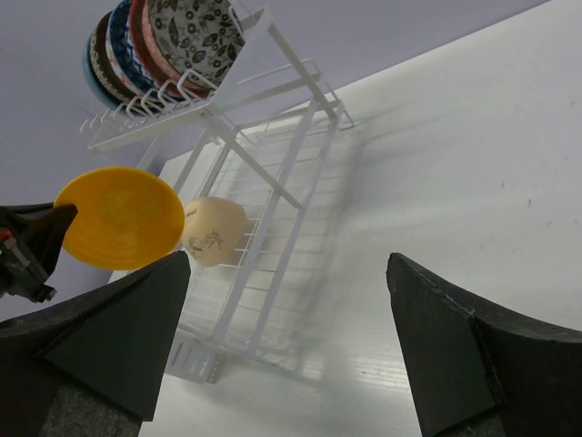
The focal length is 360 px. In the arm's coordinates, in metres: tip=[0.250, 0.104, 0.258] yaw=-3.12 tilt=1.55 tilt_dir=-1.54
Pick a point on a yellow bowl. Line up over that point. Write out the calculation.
Yellow bowl: pixel (128, 223)
Spot straight below the gripper: (464, 387)
Offset right in the image ≈ -0.268 m
Offset up in the image ≈ 0.169 m
Image right, in the arm's axes = (cos(yaw), sin(yaw)) = (cos(-3.12), sin(-3.12)) = (-1.000, -0.022)
Image up, in the arm's axes = (-sin(yaw), cos(yaw)) = (0.022, -1.000)
Move = offset right * image right + offset up * image up = -0.268 * (-1.000, -0.022) + 0.169 * (0.022, -1.000) = (0.272, -0.163) m
Target = tip + move = (0.250, 0.104) + (0.272, -0.163) = (0.522, -0.059) m
Length of the move = sqrt(0.272^2 + (-0.163)^2) = 0.317 m
Lined up before moving (within 0.02 m)? 0.317 >= 0.02, so no
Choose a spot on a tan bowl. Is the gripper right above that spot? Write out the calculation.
Tan bowl: pixel (215, 227)
Spot straight below the gripper: (464, 387)
Offset right in the image ≈ -0.262 m
Offset up in the image ≈ 0.233 m
Image right, in the arm's axes = (cos(yaw), sin(yaw)) = (cos(-3.12), sin(-3.12)) = (-1.000, -0.022)
Image up, in the arm's axes = (-sin(yaw), cos(yaw)) = (0.022, -1.000)
Move = offset right * image right + offset up * image up = -0.262 * (-1.000, -0.022) + 0.233 * (0.022, -1.000) = (0.267, -0.227) m
Target = tip + move = (0.250, 0.104) + (0.267, -0.227) = (0.517, -0.123) m
Length of the move = sqrt(0.267^2 + (-0.227)^2) = 0.350 m
Lined up (within 0.02 m)? 0.350 >= 0.02, so no
